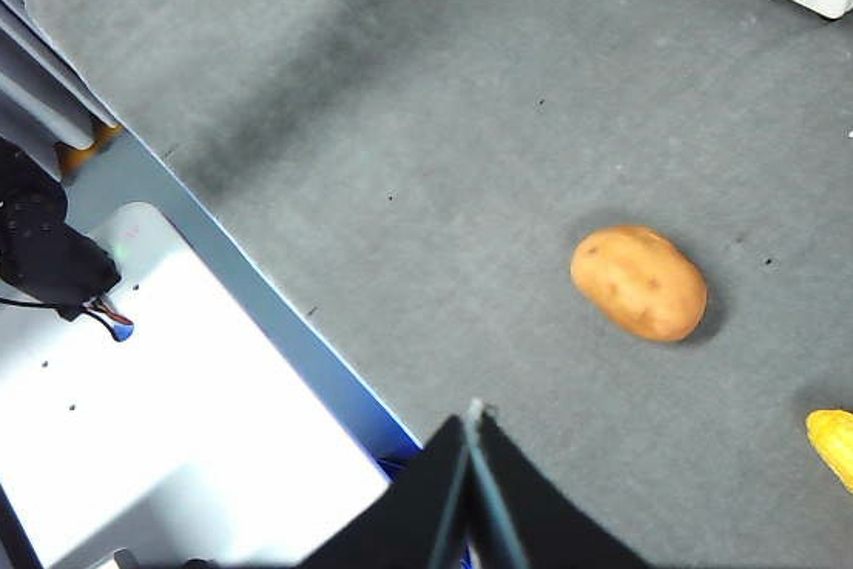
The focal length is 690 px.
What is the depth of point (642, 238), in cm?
44.2
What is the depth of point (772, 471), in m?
0.420
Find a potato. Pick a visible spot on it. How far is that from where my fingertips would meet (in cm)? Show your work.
Where the fingertips would meet: pixel (471, 431), depth ~ 13.4 cm
Potato: pixel (637, 284), depth ~ 42.6 cm
Forward = object depth - fingertip depth = 42.6 - 13.4 = 29.2 cm
Right of the fingertips ~ 10.2 cm
Down from the fingertips ~ -3.4 cm
Distance = sqrt(forward**2 + right**2 + down**2) = sqrt(29.2**2 + 10.2**2 + (-3.4)**2) = 31.1 cm
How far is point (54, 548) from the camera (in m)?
0.493
